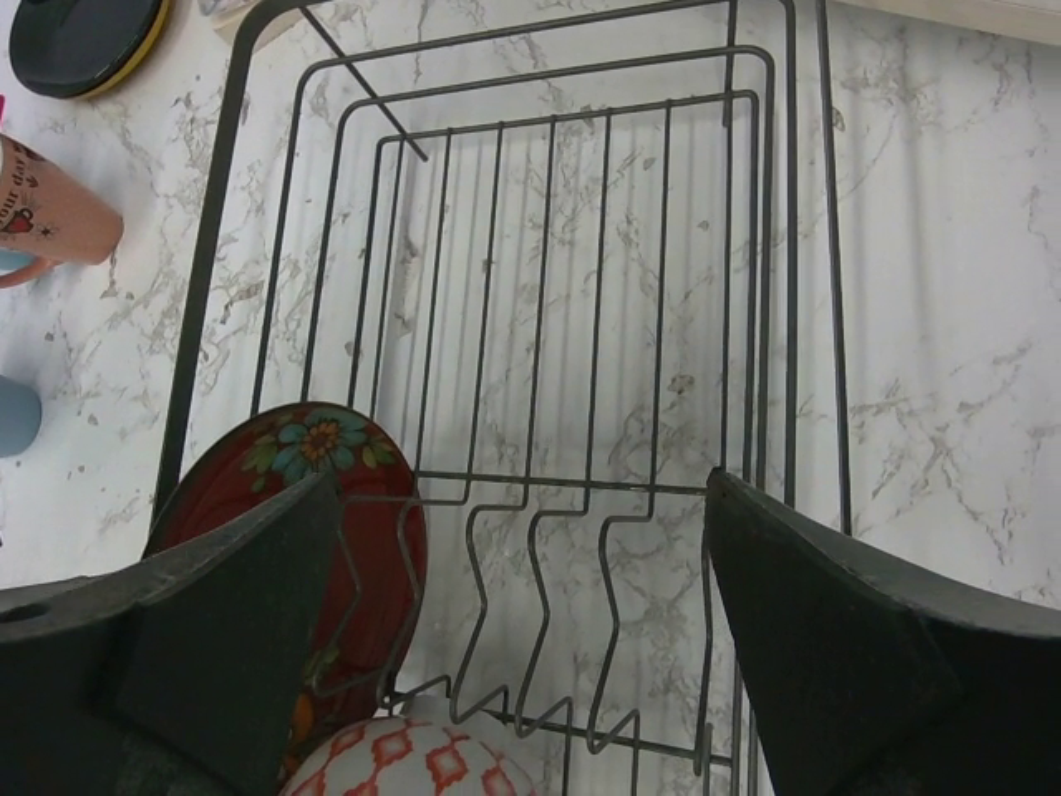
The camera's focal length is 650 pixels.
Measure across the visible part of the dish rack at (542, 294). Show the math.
Actual span ≈ 27.6 cm
Edges: (172, 391), (794, 397)
Span in the image = √((794 − 172)² + (397 − 391)²) = 622 px
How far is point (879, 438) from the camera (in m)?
0.28
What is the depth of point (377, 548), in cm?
30.8
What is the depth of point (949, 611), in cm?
7.1
